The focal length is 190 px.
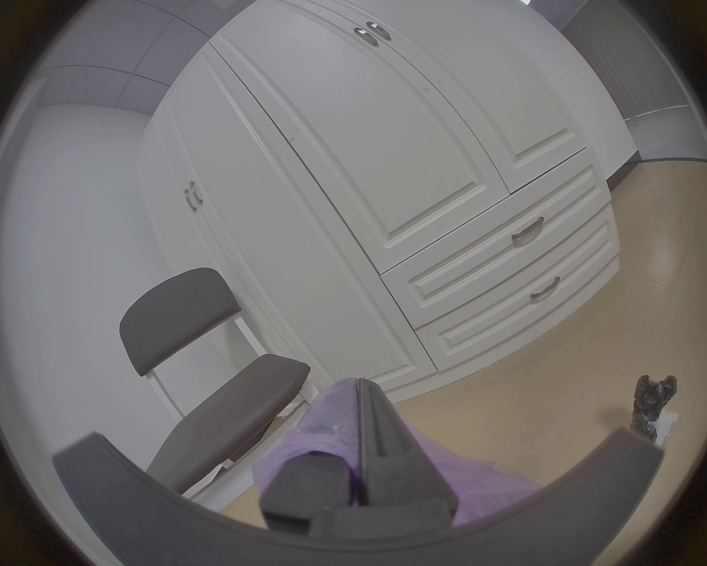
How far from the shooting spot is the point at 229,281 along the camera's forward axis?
0.604m

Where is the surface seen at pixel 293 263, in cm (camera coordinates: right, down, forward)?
(-17.0, -5.7, 53.3)

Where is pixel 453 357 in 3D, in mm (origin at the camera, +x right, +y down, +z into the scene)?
(304, 222, 514)

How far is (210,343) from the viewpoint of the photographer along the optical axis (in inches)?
28.71

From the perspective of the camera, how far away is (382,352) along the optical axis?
559 millimetres

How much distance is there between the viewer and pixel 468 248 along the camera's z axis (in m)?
0.420

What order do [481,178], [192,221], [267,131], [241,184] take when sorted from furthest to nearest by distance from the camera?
[192,221]
[241,184]
[267,131]
[481,178]

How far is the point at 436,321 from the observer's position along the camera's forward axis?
0.495 metres

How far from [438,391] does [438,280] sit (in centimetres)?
39.2

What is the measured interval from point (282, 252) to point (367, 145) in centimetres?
36.7

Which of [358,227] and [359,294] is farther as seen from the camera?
[359,294]

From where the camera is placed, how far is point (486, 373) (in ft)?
1.629

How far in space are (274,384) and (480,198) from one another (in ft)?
1.855

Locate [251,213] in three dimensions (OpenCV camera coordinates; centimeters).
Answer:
(-30.4, -21.0, 51.4)

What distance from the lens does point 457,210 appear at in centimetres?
40.5

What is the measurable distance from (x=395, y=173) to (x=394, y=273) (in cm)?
24.8

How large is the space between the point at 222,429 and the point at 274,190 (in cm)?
54.5

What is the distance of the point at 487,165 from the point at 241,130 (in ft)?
2.324

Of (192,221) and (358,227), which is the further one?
(192,221)

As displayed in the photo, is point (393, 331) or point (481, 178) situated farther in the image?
point (393, 331)

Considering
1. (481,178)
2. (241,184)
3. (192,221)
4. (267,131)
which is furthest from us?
(192,221)

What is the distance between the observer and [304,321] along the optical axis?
585 mm

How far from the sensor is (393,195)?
16.89 inches
